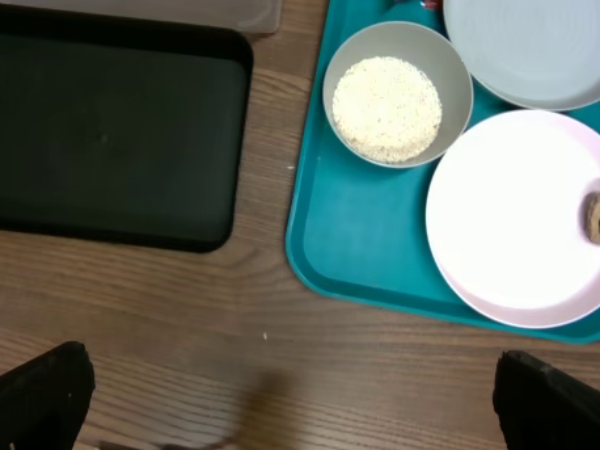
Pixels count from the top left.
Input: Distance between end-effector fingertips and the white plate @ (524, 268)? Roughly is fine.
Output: 35 centimetres
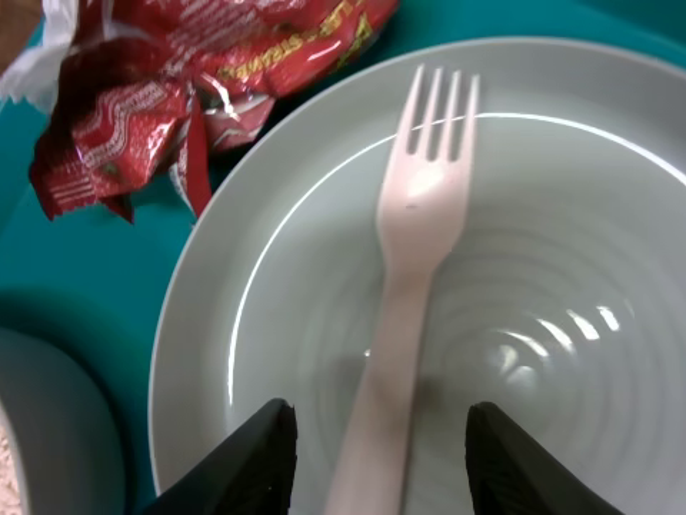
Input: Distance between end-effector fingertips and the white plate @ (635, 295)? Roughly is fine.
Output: 8 centimetres
